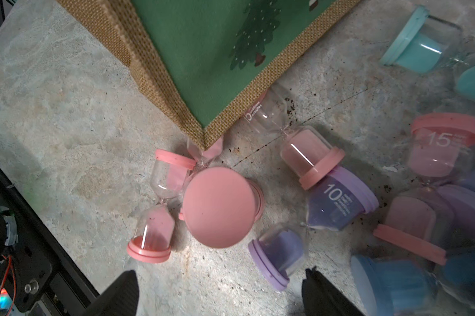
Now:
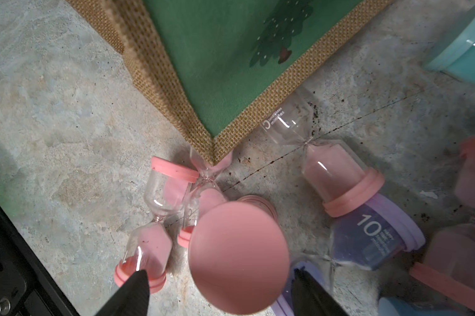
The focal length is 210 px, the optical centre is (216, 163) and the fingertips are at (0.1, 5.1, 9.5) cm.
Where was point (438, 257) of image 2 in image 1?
[395, 218]
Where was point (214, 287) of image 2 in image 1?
[203, 232]
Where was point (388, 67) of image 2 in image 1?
[351, 65]
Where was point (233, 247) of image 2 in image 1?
[215, 199]
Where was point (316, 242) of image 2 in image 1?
[297, 215]
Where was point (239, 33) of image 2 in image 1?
[217, 44]
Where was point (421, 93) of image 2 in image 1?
[380, 84]
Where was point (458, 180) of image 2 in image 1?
[410, 154]
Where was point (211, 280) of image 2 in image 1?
[200, 227]
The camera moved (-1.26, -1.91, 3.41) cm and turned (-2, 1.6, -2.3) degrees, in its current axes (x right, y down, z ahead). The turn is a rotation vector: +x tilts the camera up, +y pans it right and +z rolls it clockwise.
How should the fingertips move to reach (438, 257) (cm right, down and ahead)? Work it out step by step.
Same point in image 1: (395, 218)
Lens distortion: small
With the camera's turn undone = (395, 218) rotated by (2, -1.6, 2.3) degrees = (381, 216)
Disparity in x = 381 − 438 = -57 px
Pixels from centre = 381 − 216 = 165 px
Depth = (focal length × move right − pixels from centre × move ahead) ÷ disparity = (210 × (-1.26) − 165 × 3.41) ÷ (-57) = (-264.6 − 562.65) ÷ (-57) = -827.25 ÷ (-57) = 14.5 cm
Right of the camera ≈ 15.3 cm
Down from the camera ≈ 6.1 cm
From the fingertips = (right, down, depth) − fingertips = (15.3, 6.1, 14.5) − (0.1, 5.1, 9.5) = (15.2, 1.0, 5.0) cm
Between the fingers? no
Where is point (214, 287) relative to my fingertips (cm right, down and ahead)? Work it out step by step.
Same point in image 1: (203, 232)
Lens distortion: small
With the camera's turn undone = (203, 232) rotated by (2, -1.6, 2.3) degrees = (195, 223)
Disparity in y = 223 − 287 = -64 px
Pixels from centre = 223 − 163 = 60 px
Depth = (focal length × move down − pixels from centre × move ahead) ÷ disparity = (210 × (-1.91) − 60 × 3.41) ÷ (-64) = (-401.1 − 204.6) ÷ (-64) = -605.7 ÷ (-64) = 9.5 cm
Right of the camera ≈ -0.1 cm
Down from the camera ≈ 5.2 cm
From the fingertips = (right, down, depth) − fingertips = (-0.1, 5.2, 9.5) − (0.1, 5.1, 9.5) = (-0.2, 0.1, 0.0) cm
Between the fingers? yes
